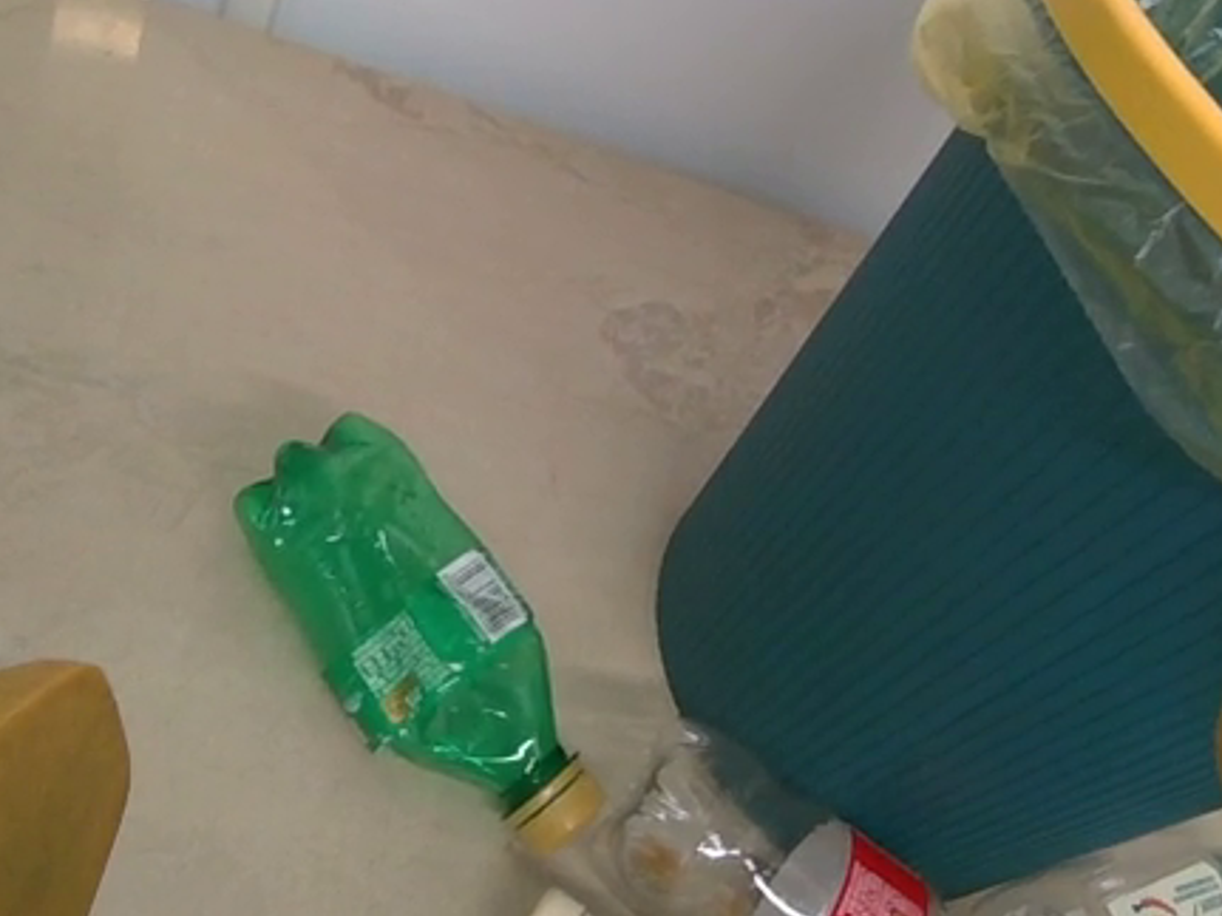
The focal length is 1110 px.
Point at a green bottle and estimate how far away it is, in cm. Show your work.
Location: (426, 645)
Opposite edges: (287, 443), (564, 841)
Size in the image = sqrt((564 - 287)^2 + (841 - 443)^2) = 485 px
True size ≈ 16.0 cm
Distance = focal length * true size / size in the image = 1110 * 16.0 / 485 = 36.6 cm
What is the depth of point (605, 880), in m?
0.37
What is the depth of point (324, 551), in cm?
37.0
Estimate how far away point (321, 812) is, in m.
0.35
